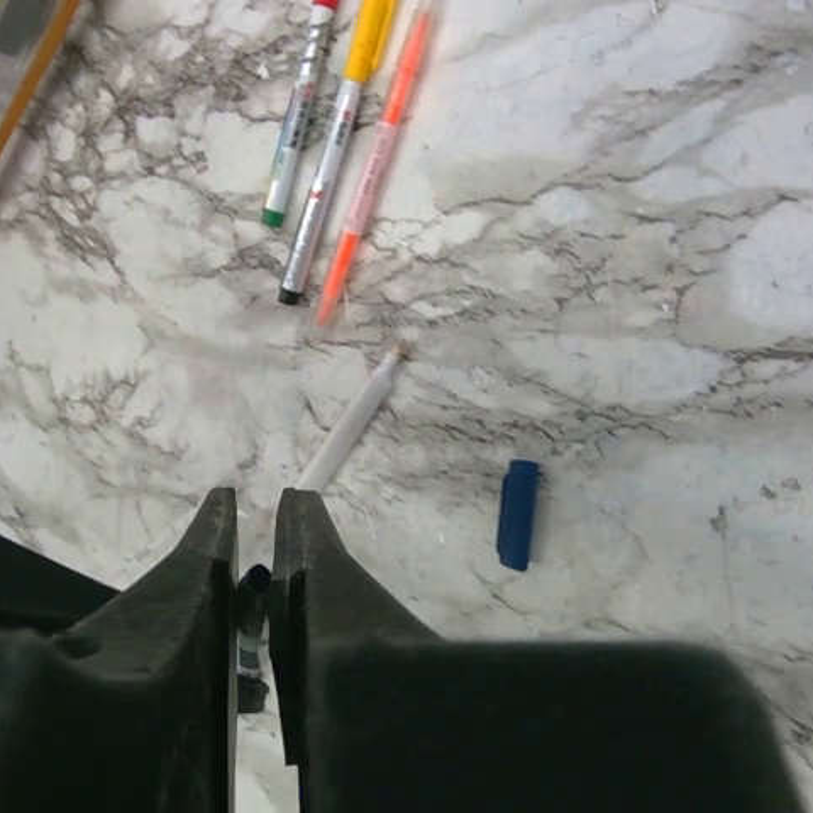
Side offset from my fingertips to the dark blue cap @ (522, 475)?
right: 9.2 cm

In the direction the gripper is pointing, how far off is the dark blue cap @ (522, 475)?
approx. 7.8 cm

